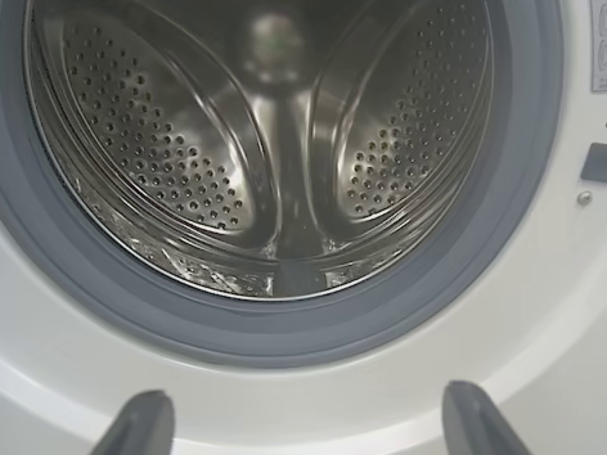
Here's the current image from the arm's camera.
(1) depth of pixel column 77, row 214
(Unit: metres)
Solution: 0.409 metres.
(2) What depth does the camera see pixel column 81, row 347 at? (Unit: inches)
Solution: 16.3 inches.
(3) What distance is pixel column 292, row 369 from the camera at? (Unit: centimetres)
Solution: 42.8 centimetres.
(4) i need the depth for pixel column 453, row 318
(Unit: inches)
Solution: 16.4 inches.
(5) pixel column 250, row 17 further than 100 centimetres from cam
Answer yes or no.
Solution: No.
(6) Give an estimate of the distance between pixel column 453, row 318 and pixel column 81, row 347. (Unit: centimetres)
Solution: 24.7 centimetres.
